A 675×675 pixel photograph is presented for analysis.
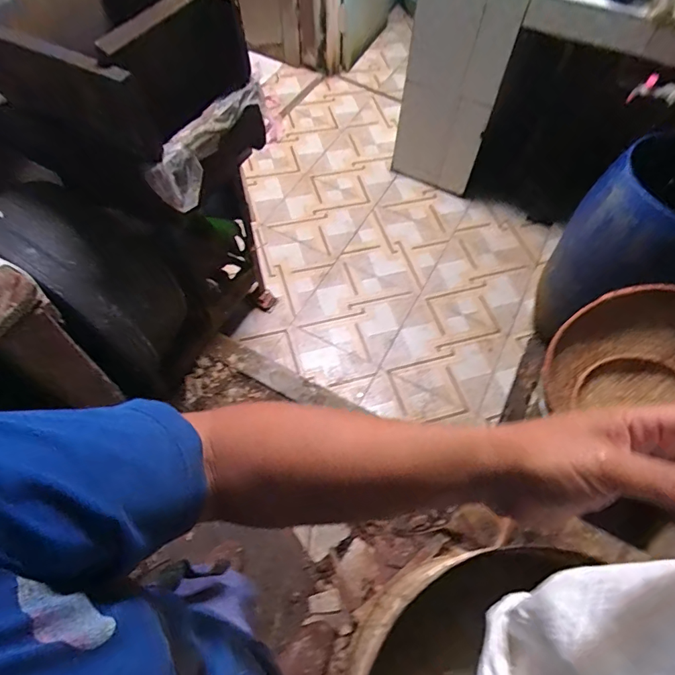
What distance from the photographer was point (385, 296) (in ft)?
6.317

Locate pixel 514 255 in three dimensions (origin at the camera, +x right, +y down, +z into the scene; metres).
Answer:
(0.830, -0.383, 2.071)

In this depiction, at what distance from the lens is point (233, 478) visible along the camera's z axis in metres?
0.305

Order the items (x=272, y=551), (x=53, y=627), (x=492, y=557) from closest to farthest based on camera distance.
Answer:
(x=53, y=627) < (x=492, y=557) < (x=272, y=551)

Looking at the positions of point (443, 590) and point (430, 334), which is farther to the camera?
point (430, 334)

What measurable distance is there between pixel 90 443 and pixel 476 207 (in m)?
2.247

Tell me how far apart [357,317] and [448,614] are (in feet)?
3.939

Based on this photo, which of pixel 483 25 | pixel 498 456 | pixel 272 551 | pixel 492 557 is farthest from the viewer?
pixel 483 25

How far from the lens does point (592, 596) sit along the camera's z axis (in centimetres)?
38.8

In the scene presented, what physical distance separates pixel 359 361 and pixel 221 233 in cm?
70.6

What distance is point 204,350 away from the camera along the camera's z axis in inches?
60.37

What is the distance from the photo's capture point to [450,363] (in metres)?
1.757

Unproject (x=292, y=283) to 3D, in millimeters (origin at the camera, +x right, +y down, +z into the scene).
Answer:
(-196, -234, 1911)

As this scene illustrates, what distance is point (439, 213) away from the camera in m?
2.184

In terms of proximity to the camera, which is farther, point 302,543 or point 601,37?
point 601,37

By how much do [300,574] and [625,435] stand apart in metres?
1.190

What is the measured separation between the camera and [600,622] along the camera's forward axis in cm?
36.4

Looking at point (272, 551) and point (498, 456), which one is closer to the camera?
point (498, 456)

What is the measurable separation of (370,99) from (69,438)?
8.998ft

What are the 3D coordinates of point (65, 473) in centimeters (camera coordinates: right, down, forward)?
(-14.8, 7.4, 24.0)

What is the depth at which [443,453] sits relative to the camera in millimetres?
289

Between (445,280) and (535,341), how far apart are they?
1.508 feet

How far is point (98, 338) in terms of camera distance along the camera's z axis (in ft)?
3.498
